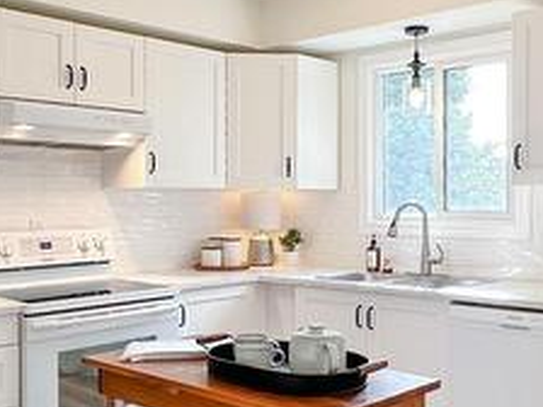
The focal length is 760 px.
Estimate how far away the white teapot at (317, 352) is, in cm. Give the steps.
Endpoints: (287, 351), (346, 351)
Real size ≈ 14.8 cm
Size in the image = 346 - 287 = 59 px
Depth = focal length × real size / size in the image = 760 × 14.8 / 59 = 190.6 cm
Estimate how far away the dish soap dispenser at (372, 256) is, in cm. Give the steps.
Endpoints: (373, 234), (373, 273)
Real size ≈ 22.8 cm
Size in the image = 273 - 234 = 39 px
Depth = focal length × real size / size in the image = 760 × 22.8 / 39 = 444.3 cm
